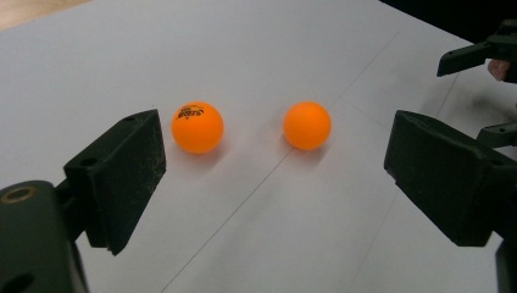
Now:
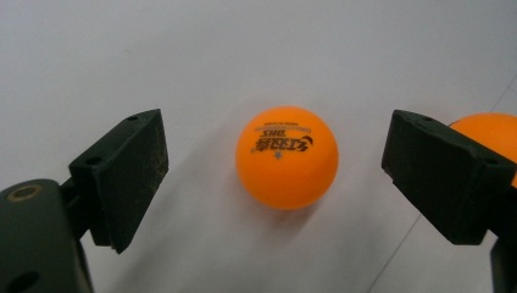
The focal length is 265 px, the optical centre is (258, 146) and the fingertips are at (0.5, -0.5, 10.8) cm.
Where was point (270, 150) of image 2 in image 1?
[183, 116]
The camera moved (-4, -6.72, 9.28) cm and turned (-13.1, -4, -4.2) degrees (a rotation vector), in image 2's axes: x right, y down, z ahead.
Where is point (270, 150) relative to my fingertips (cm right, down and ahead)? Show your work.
Match in image 1: (183, 116)
Lens distortion: small
Without the rotation = (183, 116) rotated by (13.1, 4, 4.2) degrees = (204, 48)
Shift in y = 48 - 150 = -102 px
Pixels from centre = 48 - 146 = -98 px
Depth = (focal length × move down - pixels from centre × move ahead) / shift = (265 × (-6.72) - (-98) × 9.28) / (-102) = (-1780.8 - (-909.44)) / (-102) = -871.36 / (-102) = 8.5 cm
Right of the camera = (x - centre x) × depth / focal length = (270 - 258) × 8.5 / 265 = 0.4 cm
Down from the camera = (y - centre y) × depth / focal length = (150 - 146) × 8.5 / 265 = 0.1 cm
From the fingertips = (right, down, depth) - fingertips = (0.4, 0.1, 8.5) - (0.5, -0.5, 10.8) = (-0.1, 0.6, -2.3) cm
Between the fingers? yes
